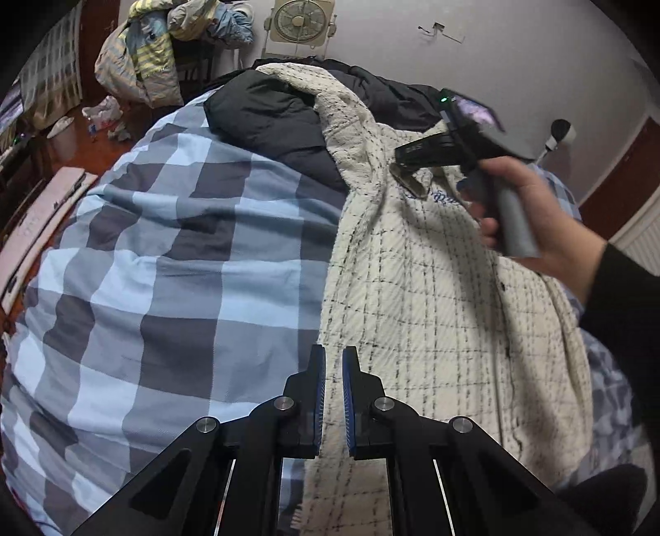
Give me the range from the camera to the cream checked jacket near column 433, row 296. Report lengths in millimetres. 282
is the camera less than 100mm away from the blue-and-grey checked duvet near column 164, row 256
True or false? false
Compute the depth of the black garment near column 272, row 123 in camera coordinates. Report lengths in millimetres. 344
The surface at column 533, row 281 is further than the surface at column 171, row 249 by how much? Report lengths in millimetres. 92
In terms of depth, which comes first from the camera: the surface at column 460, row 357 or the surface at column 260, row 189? surface at column 460, row 357
